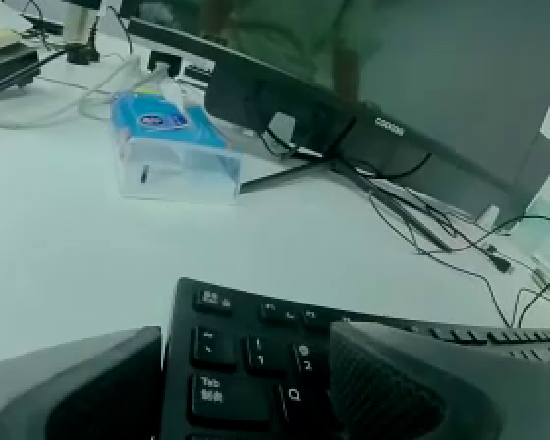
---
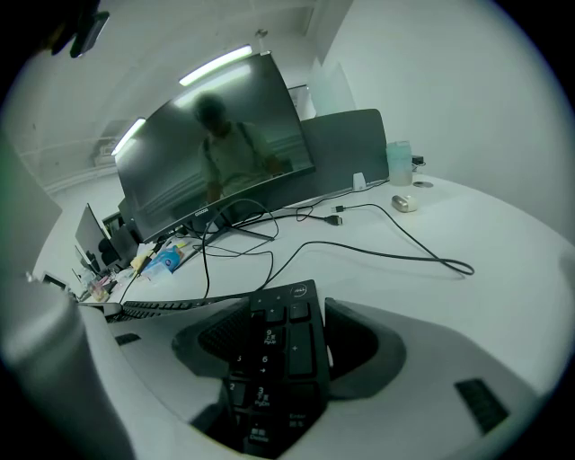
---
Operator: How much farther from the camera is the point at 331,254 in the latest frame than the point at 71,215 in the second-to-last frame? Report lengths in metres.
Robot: 0.031 m
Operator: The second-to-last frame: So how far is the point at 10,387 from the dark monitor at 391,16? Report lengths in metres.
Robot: 0.382 m
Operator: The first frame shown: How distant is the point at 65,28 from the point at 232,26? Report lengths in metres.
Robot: 0.558 m
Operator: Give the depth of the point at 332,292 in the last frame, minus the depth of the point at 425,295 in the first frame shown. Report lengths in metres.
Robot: -0.137 m
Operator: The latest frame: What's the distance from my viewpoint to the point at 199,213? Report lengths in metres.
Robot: 0.321 m
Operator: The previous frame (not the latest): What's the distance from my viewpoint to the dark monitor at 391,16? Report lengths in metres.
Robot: 0.267 m
